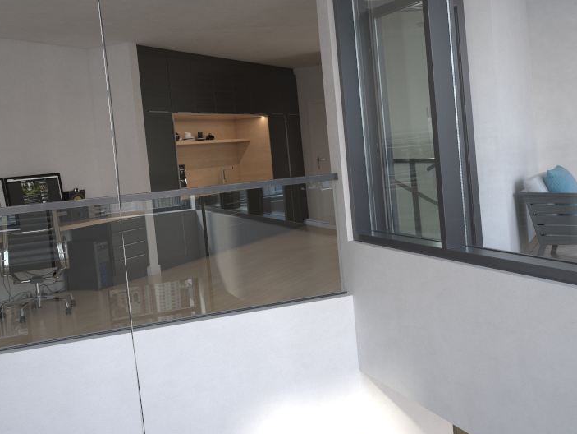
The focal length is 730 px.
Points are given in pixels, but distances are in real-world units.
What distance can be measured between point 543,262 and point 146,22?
16.8 feet

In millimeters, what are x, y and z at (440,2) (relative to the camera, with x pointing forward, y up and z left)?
(4014, 1195, -849)

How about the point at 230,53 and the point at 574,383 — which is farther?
the point at 230,53

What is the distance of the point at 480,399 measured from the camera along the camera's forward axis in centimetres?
390

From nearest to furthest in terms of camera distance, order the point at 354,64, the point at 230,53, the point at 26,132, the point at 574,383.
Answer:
the point at 574,383 < the point at 354,64 < the point at 26,132 < the point at 230,53

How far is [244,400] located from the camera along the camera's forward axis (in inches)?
201

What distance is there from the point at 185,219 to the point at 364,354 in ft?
5.28

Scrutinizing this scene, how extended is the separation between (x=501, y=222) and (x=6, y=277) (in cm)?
304

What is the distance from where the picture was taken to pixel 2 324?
15.3 feet

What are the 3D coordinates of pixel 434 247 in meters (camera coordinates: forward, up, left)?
(4.24, -0.18, -0.85)

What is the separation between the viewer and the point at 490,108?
149 inches

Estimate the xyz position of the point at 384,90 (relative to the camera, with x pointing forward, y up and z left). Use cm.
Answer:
(486, 85, -65)

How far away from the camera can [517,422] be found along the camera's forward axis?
11.8ft

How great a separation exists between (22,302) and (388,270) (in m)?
2.35

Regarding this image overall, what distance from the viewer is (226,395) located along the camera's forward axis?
16.6 ft

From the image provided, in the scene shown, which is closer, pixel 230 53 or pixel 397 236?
pixel 397 236

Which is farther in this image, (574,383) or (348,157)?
(348,157)

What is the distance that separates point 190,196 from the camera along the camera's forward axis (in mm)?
5015

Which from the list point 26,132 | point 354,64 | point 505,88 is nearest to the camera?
point 505,88

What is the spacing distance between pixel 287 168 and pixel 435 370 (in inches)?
310

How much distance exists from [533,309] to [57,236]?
2.98 metres

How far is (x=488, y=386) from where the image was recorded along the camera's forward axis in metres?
3.81

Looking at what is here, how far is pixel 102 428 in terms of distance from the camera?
481 cm
